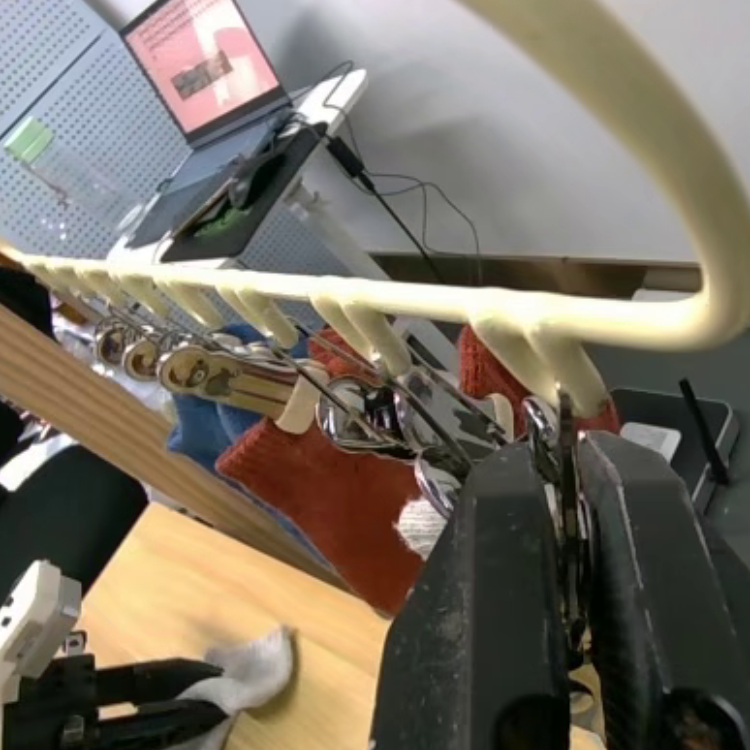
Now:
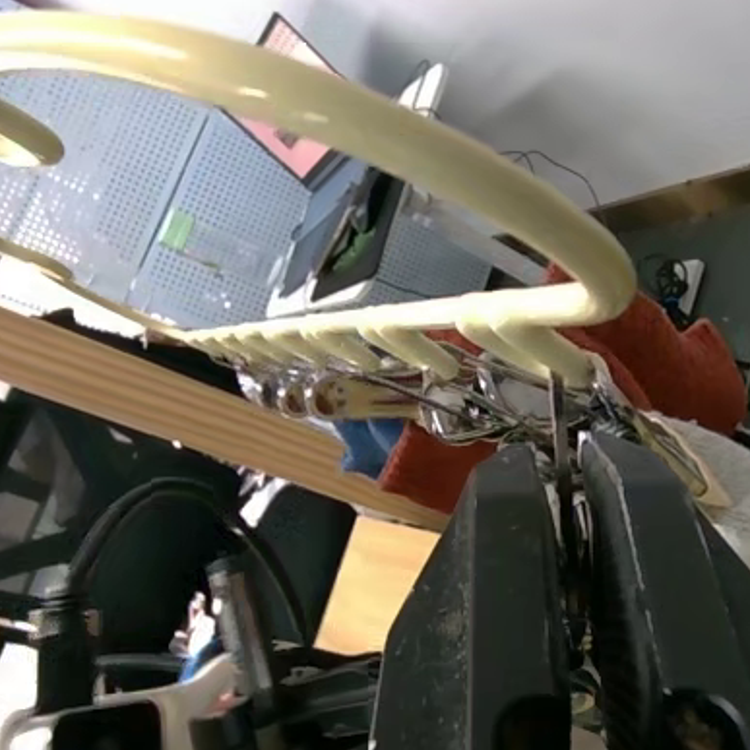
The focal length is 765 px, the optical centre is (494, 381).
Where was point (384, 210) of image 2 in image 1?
[267, 192]
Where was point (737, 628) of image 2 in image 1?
on the gripper
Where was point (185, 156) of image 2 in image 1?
[62, 67]
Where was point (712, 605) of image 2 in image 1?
on the gripper
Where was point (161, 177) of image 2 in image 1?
[28, 80]
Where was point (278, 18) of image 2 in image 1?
out of view
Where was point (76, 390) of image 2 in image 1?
out of view
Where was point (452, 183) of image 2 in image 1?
moved
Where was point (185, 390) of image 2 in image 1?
out of view
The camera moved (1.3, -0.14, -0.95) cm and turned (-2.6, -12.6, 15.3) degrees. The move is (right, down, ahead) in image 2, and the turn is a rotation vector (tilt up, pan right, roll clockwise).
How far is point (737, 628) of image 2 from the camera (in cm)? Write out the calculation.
In image 1: it moves with the camera, so can't triangulate
Depth by eye ≈ 6.6 cm
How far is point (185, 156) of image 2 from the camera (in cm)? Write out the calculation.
In image 1: (62, 67)
Lens distortion: small
Without the rotation = (62, 67) rotated by (2.6, 12.6, -15.3) degrees = (192, 154)
Shift in x = 192 - 185 = 7 px, too small to triangulate
Depth by eye ≈ 150.2 cm
